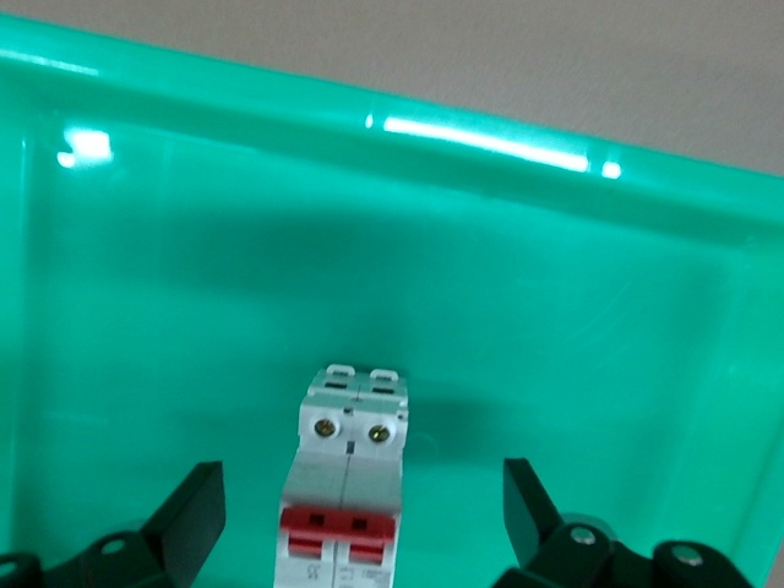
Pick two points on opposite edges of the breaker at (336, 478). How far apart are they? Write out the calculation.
True size ≈ 3.4 cm
Opposite edges: (288, 474), (400, 484)
Size in pixels = √((400 - 288)² + (484 - 474)²) = 112 px
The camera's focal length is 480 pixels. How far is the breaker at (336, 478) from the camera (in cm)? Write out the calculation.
Depth = focal length × true size / size in pixels = 480 × 3.4 / 112 = 14.6 cm
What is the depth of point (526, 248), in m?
0.184
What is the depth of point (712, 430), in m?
0.188
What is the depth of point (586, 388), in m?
0.193
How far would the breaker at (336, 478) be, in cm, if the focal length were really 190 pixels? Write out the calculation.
Depth = focal length × true size / size in pixels = 190 × 3.4 / 112 = 5.8 cm
